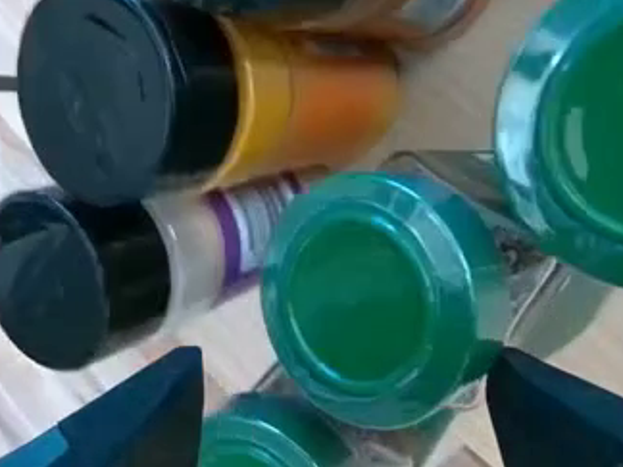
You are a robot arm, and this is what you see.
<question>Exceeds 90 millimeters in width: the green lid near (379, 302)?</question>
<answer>Nope</answer>
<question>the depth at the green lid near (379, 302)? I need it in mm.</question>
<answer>Roughly 99 millimeters.</answer>
